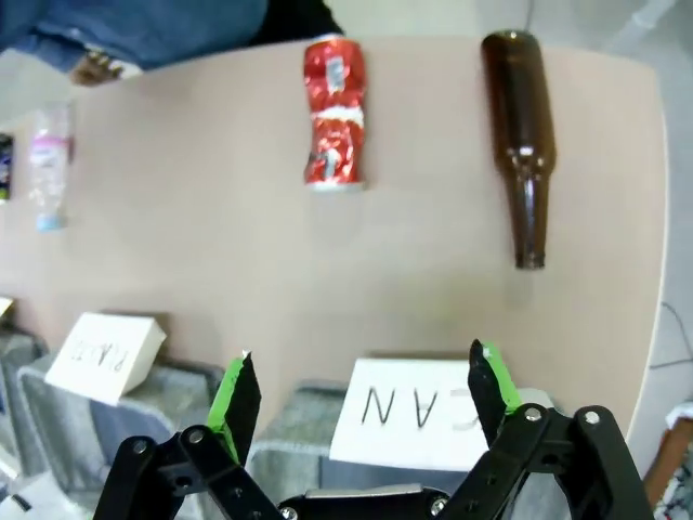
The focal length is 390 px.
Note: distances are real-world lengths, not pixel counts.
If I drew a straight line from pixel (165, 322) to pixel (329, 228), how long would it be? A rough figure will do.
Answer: My estimate is 0.22 m.
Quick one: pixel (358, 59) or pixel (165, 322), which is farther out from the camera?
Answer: Pixel (165, 322) lies farther out.
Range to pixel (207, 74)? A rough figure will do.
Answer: Estimated at 0.37 m.
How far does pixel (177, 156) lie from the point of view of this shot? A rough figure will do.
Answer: The depth is 0.39 m.
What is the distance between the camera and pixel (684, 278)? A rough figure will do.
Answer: About 1.00 m from the camera.
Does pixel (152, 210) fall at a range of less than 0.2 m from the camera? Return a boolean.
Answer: False
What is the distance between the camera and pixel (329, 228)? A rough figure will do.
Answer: Pixel (329, 228) sits about 0.36 m away.
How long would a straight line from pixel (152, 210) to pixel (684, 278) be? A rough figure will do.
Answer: Just about 1.51 m.
